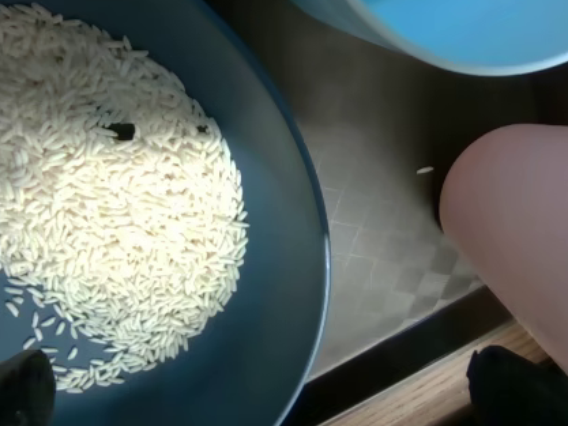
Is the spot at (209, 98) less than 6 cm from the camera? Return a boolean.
False
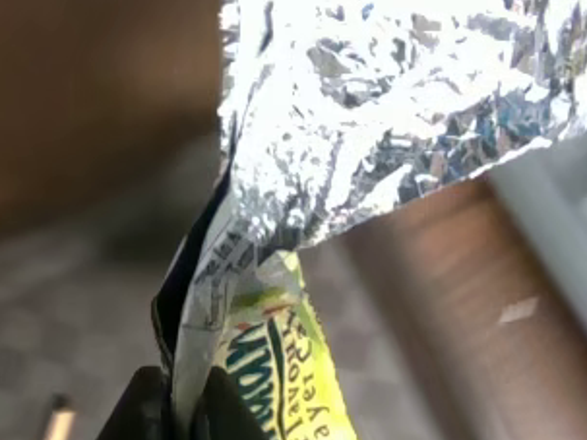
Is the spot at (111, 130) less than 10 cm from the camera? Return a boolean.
False
